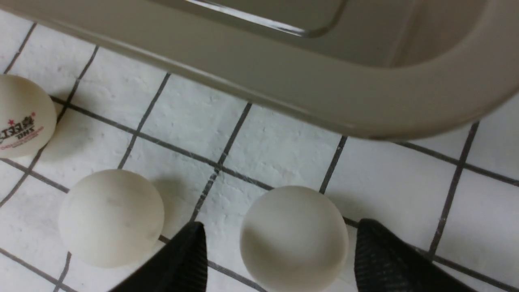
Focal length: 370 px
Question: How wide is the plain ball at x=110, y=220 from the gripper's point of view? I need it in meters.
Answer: 0.039 m

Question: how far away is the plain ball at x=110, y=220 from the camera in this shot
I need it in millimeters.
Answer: 138 mm

